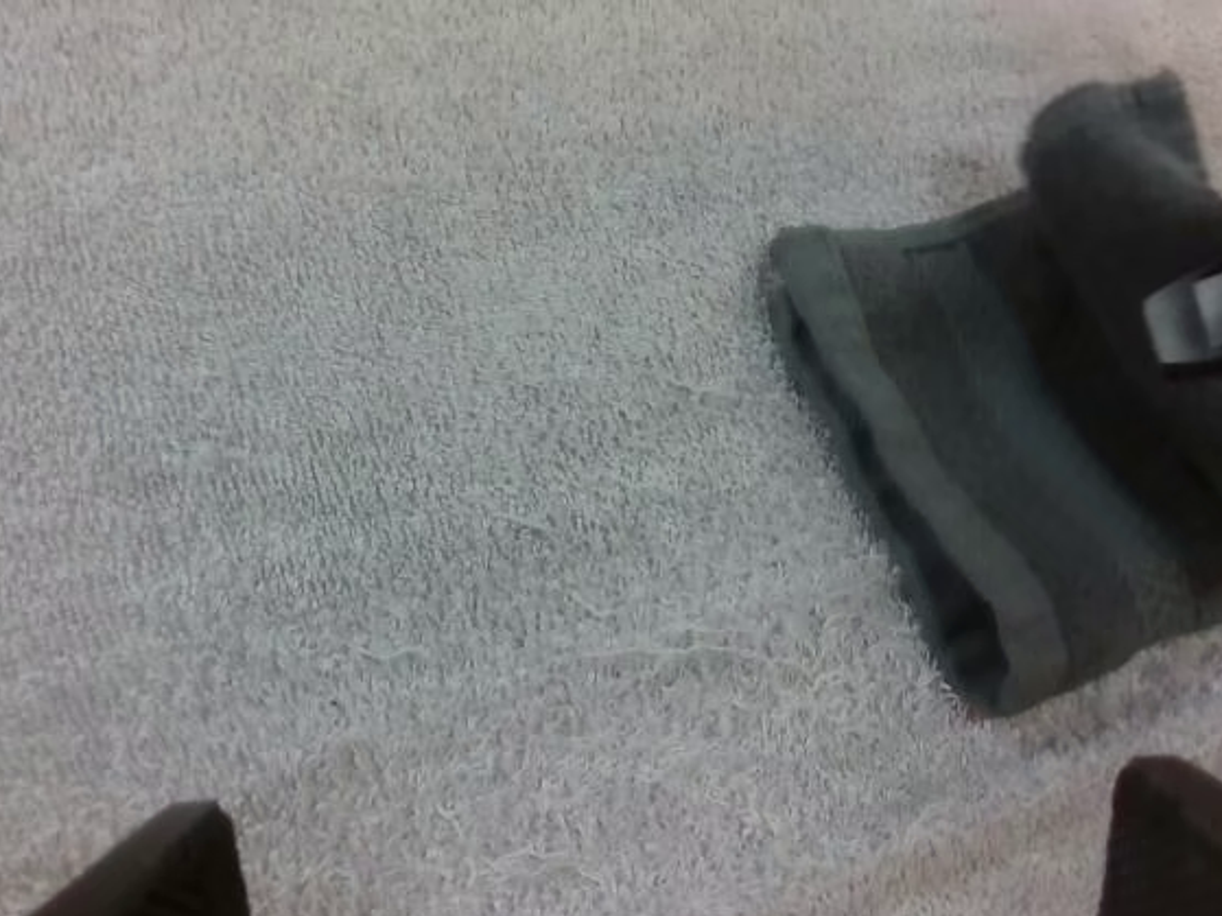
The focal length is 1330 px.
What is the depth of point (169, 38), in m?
0.294
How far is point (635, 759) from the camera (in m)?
0.270
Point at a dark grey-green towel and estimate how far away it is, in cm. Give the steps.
Position in the image: (1074, 503)
Opposite edges: (977, 208), (1183, 630)
Span in pixels = sqrt((1183 - 977)^2 + (630 - 208)^2) = 470 px
Actual span: about 12.1 cm
Distance = focal length * actual span / span in pixels = 1330 * 12.1 / 470 = 34.2 cm
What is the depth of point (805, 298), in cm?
32.6
